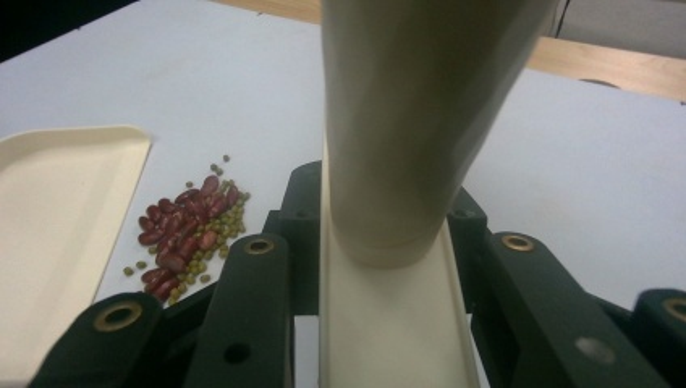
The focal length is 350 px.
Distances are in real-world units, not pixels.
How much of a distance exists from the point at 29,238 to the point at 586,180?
0.339 metres

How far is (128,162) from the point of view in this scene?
255 millimetres

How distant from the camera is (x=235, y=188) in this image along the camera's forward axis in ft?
0.734

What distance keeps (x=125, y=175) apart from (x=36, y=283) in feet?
0.274

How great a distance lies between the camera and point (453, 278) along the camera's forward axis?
7.4 centimetres

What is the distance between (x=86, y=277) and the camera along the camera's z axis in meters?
0.194

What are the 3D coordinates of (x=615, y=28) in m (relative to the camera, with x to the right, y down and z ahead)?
(1.019, -0.618, 1.303)

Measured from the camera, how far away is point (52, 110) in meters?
0.314

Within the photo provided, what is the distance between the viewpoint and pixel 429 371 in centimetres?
6.4

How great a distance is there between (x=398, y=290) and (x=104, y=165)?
26.3 centimetres

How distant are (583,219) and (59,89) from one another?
44.7 centimetres

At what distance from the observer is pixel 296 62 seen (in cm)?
32.7

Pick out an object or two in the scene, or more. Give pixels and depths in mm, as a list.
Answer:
- brush handle (421,122): 50 mm
- beans (190,231): 203 mm

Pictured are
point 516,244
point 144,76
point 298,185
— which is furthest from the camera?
point 144,76

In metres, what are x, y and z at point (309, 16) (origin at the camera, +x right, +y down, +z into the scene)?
(-0.040, -0.216, 0.427)

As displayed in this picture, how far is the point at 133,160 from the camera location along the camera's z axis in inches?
10.05

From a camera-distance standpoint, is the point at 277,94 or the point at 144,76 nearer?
the point at 277,94

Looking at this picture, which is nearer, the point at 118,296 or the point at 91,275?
the point at 118,296
